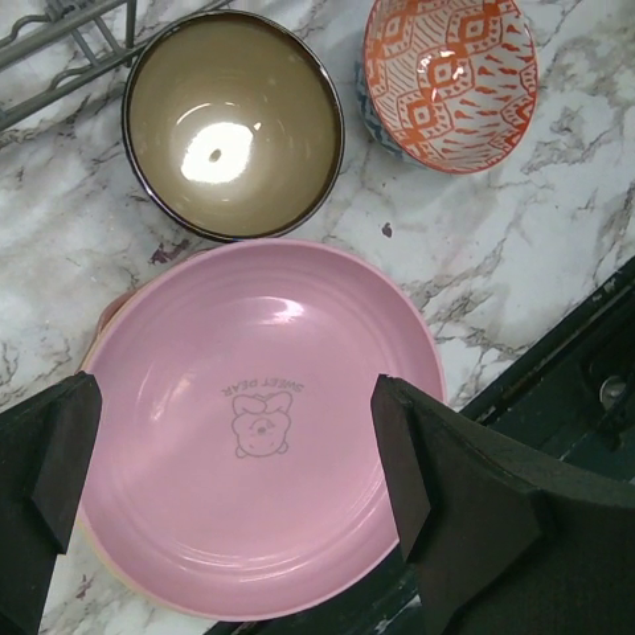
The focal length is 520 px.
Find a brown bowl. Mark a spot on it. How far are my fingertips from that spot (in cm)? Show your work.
Where the fingertips would meet: pixel (234, 389), depth ~ 14.9 cm
Brown bowl: pixel (234, 128), depth ~ 30.2 cm
Ahead = object depth - fingertip depth = 30.2 - 14.9 = 15.3 cm
Right of the fingertips ~ -0.7 cm
Down from the fingertips ~ -13.2 cm
Distance = sqrt(ahead**2 + right**2 + down**2) = sqrt(15.3**2 + (-0.7)**2 + (-13.2)**2) = 20.2 cm
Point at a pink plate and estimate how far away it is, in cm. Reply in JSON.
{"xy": [234, 503], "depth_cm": 28.0}
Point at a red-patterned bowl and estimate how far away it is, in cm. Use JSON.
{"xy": [453, 76], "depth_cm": 33.8}
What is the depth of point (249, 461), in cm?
28.2
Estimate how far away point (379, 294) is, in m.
0.273
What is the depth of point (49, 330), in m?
0.289
